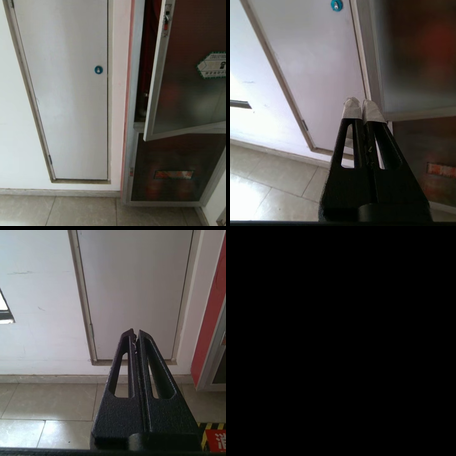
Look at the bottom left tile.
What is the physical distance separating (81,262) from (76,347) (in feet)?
1.711

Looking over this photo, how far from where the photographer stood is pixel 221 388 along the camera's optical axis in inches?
45.99

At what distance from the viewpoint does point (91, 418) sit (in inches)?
50.50

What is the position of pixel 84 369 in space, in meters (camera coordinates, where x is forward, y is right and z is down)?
(1.401, -0.200, 0.182)

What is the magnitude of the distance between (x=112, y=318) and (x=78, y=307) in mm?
202

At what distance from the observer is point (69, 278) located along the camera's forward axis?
979 mm

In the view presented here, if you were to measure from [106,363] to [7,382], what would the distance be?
0.770m

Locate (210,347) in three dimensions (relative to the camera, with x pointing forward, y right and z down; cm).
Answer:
(97.0, 46.7, 1.9)

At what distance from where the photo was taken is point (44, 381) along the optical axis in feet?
4.886

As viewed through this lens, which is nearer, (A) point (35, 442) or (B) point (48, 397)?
(A) point (35, 442)

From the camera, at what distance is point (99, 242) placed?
2.931ft

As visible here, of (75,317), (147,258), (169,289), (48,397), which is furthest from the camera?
(48,397)

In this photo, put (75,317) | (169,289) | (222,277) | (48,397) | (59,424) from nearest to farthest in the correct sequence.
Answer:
(222,277), (169,289), (75,317), (59,424), (48,397)

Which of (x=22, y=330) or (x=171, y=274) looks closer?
(x=171, y=274)

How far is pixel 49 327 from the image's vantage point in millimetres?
1177

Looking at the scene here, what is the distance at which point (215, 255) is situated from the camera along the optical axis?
0.863 meters

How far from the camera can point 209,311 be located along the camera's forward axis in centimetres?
97.3

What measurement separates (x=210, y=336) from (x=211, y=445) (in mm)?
598

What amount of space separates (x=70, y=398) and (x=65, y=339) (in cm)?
43.0

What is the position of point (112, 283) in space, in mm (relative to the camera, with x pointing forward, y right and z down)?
(1012, -3, -293)

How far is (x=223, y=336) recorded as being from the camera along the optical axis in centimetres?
91.2

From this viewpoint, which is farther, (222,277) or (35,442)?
(35,442)

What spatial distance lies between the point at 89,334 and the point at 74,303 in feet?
0.759
